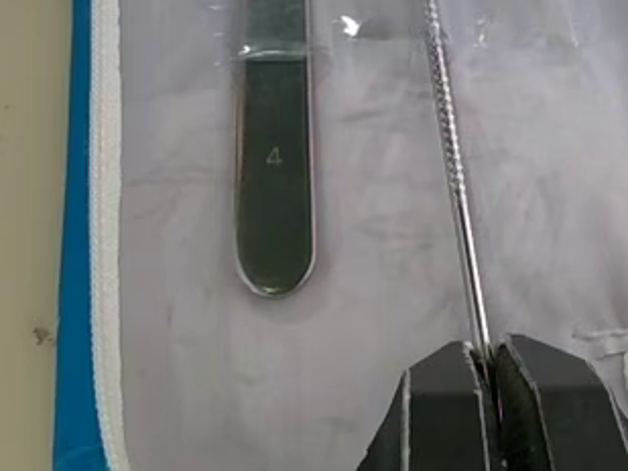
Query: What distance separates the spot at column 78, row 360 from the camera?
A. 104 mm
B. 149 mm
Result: A
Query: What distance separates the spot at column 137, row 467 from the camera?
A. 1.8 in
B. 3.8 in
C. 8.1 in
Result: B
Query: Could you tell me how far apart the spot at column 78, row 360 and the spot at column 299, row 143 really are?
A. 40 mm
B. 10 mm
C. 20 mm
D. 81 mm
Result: A
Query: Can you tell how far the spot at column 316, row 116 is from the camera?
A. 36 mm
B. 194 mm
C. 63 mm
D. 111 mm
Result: D
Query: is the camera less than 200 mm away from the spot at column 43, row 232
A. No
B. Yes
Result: B
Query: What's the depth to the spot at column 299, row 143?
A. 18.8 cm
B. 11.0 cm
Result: B
